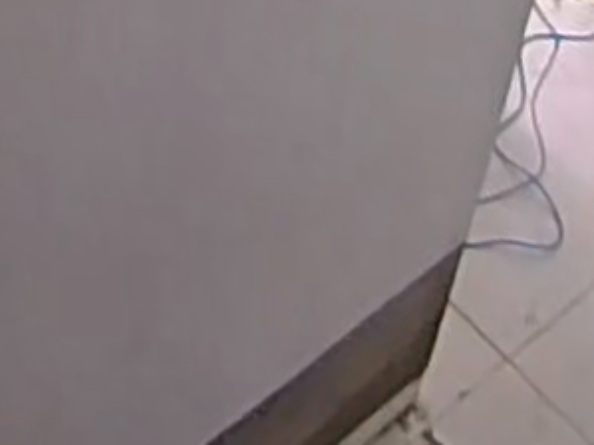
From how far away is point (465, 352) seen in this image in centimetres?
168.9

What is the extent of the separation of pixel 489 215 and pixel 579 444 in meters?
0.324

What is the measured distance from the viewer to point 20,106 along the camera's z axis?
1.915 feet

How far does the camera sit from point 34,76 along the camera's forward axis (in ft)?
1.903

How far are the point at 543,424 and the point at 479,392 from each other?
99mm

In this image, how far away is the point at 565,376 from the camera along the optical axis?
1.790 metres

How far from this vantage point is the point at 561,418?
173.4 centimetres

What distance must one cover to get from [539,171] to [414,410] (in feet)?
1.203

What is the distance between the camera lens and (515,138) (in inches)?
71.06

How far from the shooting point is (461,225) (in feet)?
3.940

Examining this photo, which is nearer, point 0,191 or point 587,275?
point 0,191

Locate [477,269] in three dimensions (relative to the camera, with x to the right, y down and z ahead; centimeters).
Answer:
(24.9, 6.4, 185.1)

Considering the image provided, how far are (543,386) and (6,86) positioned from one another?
1344mm

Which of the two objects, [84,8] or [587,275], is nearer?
[84,8]

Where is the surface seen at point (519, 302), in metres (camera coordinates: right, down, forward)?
(0.301, 0.108, 1.818)

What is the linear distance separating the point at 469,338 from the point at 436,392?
0.261 feet

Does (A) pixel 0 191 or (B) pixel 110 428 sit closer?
(A) pixel 0 191

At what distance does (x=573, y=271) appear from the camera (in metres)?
1.781

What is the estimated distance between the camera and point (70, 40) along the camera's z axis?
0.577 metres

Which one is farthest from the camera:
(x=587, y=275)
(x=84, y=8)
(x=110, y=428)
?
(x=587, y=275)

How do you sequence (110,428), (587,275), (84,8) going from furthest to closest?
(587,275), (110,428), (84,8)

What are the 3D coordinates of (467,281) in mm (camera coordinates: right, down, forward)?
(234, 80, 1842)

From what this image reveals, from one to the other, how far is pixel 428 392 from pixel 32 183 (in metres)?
1.134
